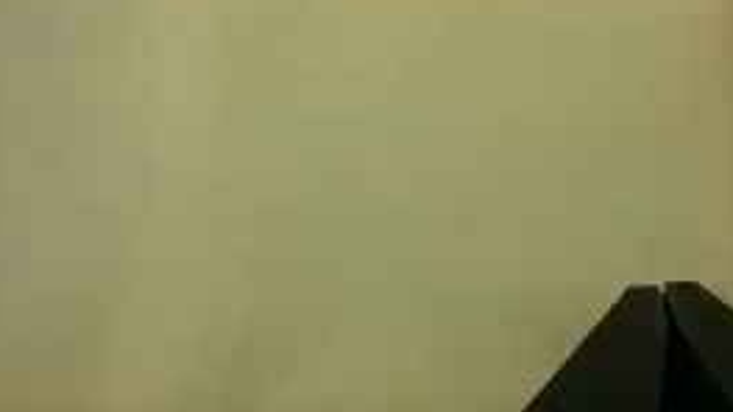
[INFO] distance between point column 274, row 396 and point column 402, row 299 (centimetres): 2.1
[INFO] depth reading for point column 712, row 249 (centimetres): 11.5
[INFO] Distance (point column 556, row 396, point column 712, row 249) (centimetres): 5.3
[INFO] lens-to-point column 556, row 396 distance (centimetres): 7.4
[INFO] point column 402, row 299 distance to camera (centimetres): 12.1
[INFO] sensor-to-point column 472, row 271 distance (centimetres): 12.0
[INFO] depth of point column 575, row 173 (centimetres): 12.0
